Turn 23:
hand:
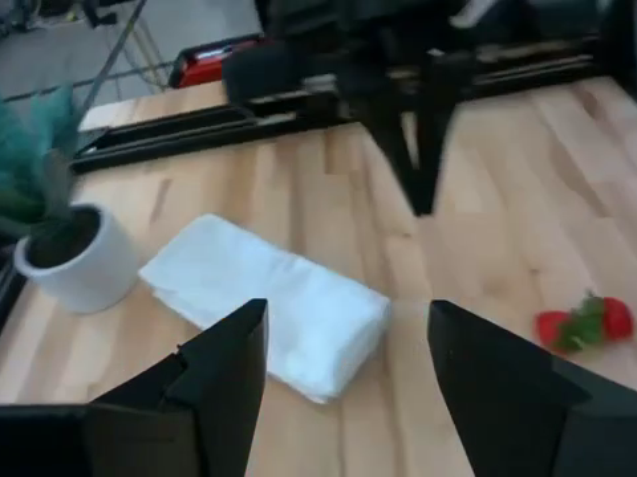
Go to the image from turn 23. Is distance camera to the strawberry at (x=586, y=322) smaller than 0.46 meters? yes
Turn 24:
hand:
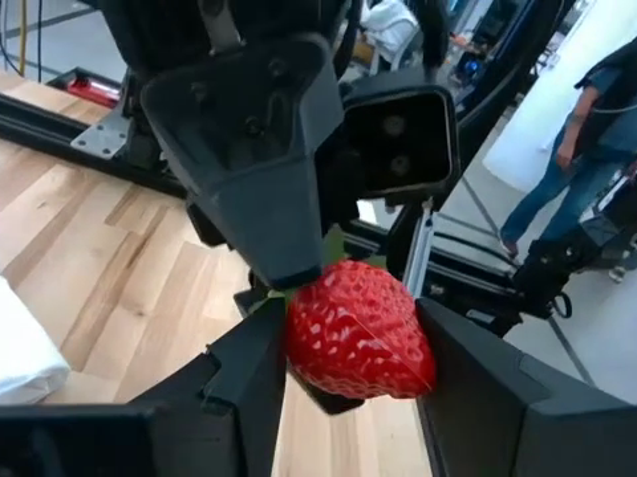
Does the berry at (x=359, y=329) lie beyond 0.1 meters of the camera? no
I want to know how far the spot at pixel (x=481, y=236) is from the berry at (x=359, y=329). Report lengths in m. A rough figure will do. About 3.05 meters.
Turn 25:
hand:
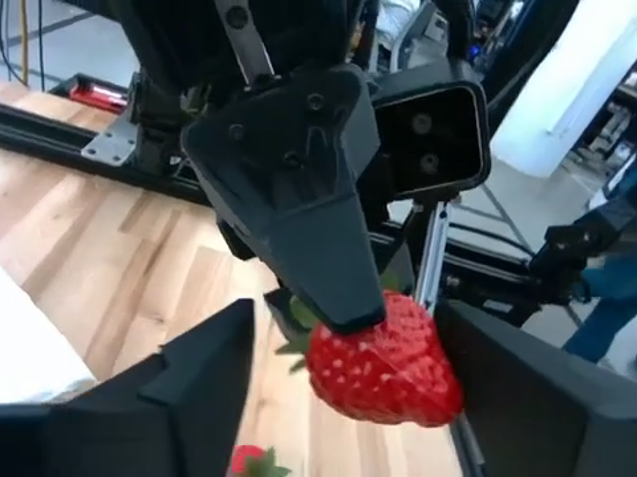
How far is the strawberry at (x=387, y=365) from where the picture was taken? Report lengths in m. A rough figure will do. The camera is 0.09 meters from the strawberry at (x=387, y=365).
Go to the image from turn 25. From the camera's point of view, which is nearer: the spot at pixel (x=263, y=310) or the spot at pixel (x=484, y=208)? The spot at pixel (x=263, y=310) is nearer the lens.
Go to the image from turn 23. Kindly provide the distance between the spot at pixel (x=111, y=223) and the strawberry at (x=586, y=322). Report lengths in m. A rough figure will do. I get 0.43 meters.
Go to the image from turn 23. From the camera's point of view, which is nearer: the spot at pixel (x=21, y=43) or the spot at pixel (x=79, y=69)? Going with the spot at pixel (x=79, y=69).
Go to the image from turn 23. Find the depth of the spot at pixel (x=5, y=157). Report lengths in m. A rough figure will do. 0.38 meters from the camera.
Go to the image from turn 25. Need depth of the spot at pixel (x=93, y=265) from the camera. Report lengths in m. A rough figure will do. 0.41 meters or so.
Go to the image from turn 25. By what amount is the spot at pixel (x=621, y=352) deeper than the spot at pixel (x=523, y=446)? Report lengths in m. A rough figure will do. My estimate is 2.24 meters.
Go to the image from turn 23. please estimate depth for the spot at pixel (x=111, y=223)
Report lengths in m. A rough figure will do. Its depth is about 0.43 meters.
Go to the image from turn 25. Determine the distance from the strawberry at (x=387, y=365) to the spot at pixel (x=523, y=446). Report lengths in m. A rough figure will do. That's roughly 0.03 meters.
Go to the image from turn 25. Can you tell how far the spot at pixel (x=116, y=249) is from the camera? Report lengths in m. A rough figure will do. Around 0.44 meters.
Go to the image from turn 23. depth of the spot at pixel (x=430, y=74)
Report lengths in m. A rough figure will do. 0.21 meters, roughly.
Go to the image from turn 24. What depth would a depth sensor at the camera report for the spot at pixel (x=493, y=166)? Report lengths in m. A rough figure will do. 3.86 meters from the camera.
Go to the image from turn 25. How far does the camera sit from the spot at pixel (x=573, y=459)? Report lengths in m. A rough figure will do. 0.06 meters from the camera.
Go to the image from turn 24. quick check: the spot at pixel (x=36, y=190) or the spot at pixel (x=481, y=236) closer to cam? The spot at pixel (x=36, y=190) is closest.
